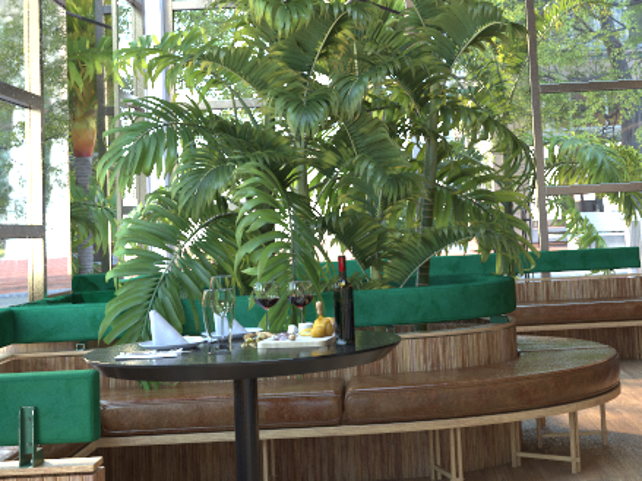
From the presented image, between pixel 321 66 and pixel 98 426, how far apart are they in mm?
7372

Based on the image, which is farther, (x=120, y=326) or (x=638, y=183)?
(x=638, y=183)

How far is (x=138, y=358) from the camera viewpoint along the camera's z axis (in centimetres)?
437

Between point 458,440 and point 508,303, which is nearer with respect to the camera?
point 458,440

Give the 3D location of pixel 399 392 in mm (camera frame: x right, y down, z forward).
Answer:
(333, 622, 5502)

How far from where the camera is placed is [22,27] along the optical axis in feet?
20.2

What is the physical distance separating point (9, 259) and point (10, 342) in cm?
41

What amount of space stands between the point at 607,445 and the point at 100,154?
2.96 meters

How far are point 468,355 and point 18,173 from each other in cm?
227

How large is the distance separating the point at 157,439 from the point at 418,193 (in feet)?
5.86

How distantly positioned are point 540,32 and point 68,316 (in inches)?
215

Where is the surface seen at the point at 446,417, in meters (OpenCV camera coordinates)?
(0.53, 0.73, 5.53)

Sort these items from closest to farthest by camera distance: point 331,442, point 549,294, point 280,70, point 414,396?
point 414,396
point 331,442
point 280,70
point 549,294

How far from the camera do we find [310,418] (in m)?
5.51

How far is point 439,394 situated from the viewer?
552 cm

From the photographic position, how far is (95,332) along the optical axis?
6043 mm

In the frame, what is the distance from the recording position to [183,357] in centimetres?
433

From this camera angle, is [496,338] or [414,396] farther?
[496,338]

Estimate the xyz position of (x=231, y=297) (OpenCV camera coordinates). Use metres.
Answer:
(-0.29, 0.18, 4.39)

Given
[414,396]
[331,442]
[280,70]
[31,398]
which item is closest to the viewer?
[31,398]

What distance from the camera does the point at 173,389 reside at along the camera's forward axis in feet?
19.0

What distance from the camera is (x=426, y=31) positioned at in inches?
260

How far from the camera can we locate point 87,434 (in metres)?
3.17
